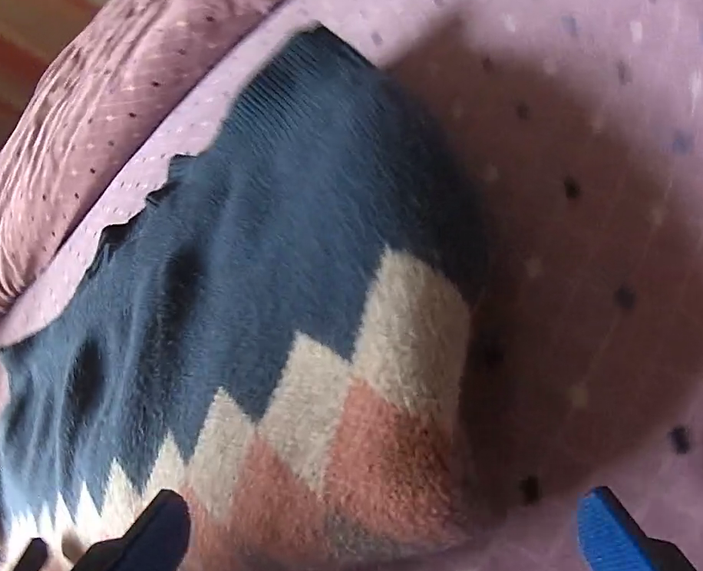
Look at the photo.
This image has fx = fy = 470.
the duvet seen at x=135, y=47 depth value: 525 millimeters
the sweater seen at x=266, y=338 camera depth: 177 millimeters
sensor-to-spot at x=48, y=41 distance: 1221 millimeters
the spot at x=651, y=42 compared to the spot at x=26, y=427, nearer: The spot at x=651, y=42
